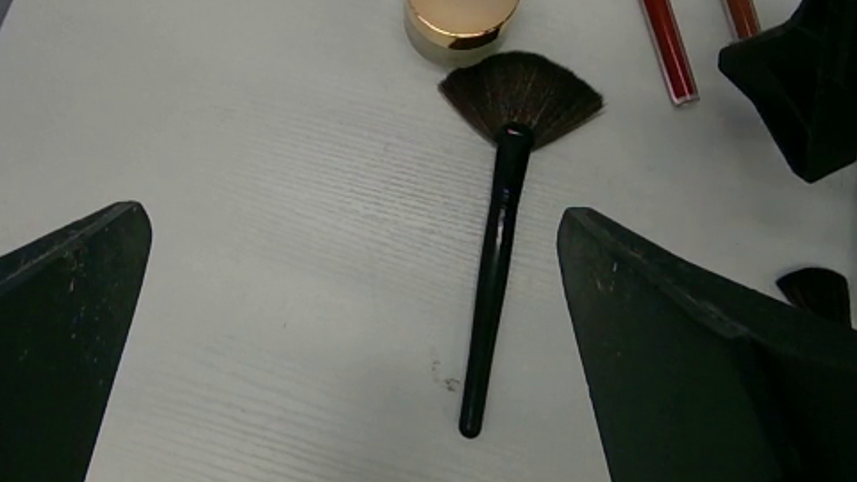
How far is the black fan brush at (x=816, y=290) from where the fingertips are, in cm? Round it.
28 centimeters
